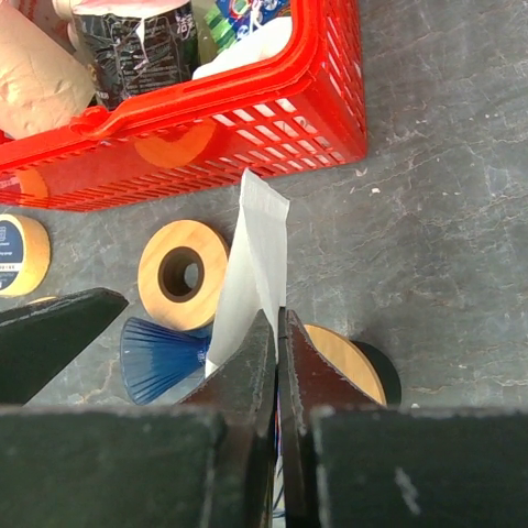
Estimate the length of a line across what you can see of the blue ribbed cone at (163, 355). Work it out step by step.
Real span: about 7.0 cm
Edge pixels: (159, 396), (167, 328)
Apparent span = sqrt((167 - 159)^2 + (396 - 328)^2) = 68 px
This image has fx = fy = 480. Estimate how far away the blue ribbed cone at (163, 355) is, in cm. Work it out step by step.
Distance = focal length * real span / apparent span = 480 * 7.0 / 68 = 49.4 cm
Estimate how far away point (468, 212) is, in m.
0.421
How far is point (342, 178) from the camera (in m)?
0.475
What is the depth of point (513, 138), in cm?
41.2
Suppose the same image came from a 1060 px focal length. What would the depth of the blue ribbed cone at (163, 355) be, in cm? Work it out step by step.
Distance = focal length * real span / apparent span = 1060 * 7.0 / 68 = 109.1 cm
